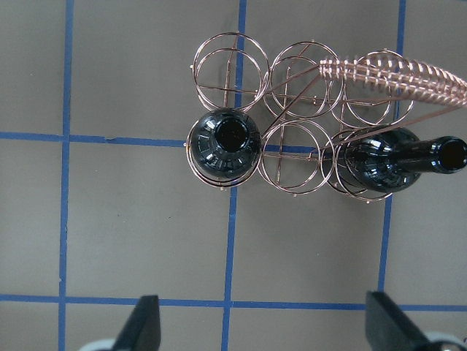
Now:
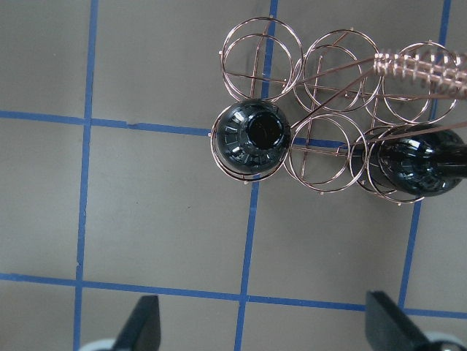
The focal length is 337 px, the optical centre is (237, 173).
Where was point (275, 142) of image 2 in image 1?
[242, 145]
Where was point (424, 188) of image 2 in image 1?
[388, 184]
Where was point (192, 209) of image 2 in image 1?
[172, 219]
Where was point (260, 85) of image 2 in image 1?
[233, 97]
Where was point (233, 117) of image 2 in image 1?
[205, 126]
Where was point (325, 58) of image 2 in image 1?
[292, 69]
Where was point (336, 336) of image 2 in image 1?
[320, 336]
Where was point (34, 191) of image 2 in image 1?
[14, 210]
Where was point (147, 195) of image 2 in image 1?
[127, 208]
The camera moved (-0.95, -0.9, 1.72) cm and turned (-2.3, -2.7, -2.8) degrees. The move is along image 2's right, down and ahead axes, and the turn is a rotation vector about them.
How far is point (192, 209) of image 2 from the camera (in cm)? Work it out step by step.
Same point in image 1: (172, 219)
Lens distortion: small
Corrected for the turn = (172, 219) rotated by (2.3, 2.7, 2.8) degrees = (187, 202)
Parallax in y = 202 − 209 = -7 px, too small to triangulate
Depth by eye ≈ 48.9 cm
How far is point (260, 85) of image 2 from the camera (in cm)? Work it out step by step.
Same point in image 1: (233, 97)
Lens distortion: small
Corrected for the turn = (233, 97) rotated by (2.3, 2.7, 2.8) degrees = (253, 83)
Parallax in x = 253 − 260 = -7 px, too small to triangulate
Depth by eye ≈ 47.2 cm
